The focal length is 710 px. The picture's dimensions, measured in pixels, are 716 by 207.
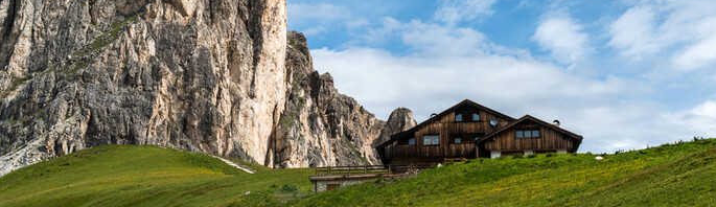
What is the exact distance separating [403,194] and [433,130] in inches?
1273

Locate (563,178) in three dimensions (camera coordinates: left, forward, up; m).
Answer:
(-10.67, 36.54, -3.87)

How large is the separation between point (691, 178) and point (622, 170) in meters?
8.12

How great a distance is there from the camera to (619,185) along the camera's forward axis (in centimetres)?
3000

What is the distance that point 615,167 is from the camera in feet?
121

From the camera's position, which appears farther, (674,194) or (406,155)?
(406,155)

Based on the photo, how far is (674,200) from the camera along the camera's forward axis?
24.3 metres

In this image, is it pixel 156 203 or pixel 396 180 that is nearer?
pixel 396 180

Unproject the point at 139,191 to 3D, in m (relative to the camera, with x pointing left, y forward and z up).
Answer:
(20.03, 65.16, -8.10)

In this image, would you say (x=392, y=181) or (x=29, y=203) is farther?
(x=29, y=203)

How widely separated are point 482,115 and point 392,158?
1023 centimetres

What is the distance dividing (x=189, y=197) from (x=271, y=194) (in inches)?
487

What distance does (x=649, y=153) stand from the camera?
138ft

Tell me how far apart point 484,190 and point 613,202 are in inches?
435

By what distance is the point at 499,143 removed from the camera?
65.0 m

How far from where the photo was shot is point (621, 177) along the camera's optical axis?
3239 cm

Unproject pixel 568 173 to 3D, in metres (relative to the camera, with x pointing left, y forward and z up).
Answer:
(-11.38, 38.22, -3.77)

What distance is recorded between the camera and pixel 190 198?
190 feet

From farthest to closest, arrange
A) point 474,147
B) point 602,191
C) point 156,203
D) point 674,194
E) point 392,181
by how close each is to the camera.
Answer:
point 474,147
point 156,203
point 392,181
point 602,191
point 674,194

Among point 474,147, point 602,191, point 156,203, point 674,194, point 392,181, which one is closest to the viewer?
point 674,194

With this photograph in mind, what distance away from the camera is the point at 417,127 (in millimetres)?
71394

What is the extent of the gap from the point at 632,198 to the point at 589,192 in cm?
425

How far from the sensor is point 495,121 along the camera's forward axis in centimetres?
7180
